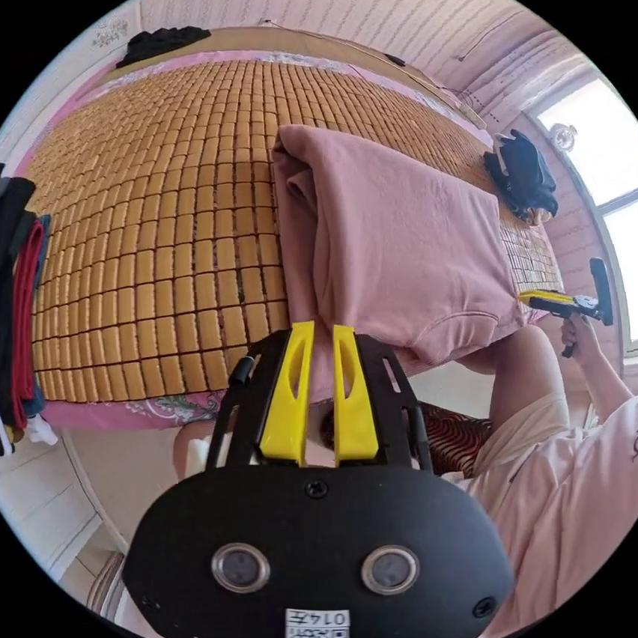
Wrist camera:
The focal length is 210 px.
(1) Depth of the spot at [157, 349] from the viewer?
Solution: Roughly 0.20 meters
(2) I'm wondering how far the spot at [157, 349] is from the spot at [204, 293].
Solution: Roughly 0.08 meters
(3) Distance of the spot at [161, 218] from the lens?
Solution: Roughly 0.22 meters
